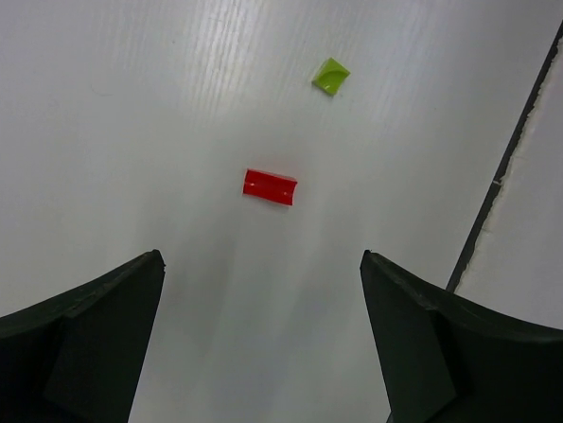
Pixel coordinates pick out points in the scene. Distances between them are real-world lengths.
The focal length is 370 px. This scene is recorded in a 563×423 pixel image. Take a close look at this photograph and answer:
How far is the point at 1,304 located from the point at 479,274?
0.338 m

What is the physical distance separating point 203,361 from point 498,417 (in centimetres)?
24.1

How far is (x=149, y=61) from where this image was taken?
0.220 metres

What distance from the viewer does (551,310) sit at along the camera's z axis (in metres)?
0.291

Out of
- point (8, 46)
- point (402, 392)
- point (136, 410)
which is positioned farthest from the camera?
point (136, 410)

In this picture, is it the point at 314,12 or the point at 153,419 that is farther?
the point at 153,419

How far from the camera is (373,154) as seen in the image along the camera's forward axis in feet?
0.818

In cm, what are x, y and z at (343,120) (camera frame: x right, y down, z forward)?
(4.0, -5.9, 24.2)

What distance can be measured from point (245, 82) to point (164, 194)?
0.088 metres

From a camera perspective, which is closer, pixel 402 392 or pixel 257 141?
pixel 402 392

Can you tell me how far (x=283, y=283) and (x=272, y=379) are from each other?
8.0 cm

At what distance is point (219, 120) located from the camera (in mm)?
233

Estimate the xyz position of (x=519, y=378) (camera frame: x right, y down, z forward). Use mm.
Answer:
(35, 24, 54)

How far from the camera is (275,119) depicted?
0.776 ft

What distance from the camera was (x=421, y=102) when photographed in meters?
0.245

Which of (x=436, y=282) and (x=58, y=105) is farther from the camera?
(x=436, y=282)

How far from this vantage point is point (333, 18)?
0.742 feet

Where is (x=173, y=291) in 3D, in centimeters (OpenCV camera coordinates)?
(-7.5, 5.6, 25.6)

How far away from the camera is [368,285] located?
0.141 m

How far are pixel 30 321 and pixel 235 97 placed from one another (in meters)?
0.180

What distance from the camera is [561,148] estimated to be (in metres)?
0.259

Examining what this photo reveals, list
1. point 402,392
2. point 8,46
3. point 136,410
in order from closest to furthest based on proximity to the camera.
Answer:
1. point 402,392
2. point 8,46
3. point 136,410

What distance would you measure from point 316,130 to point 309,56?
0.148 ft
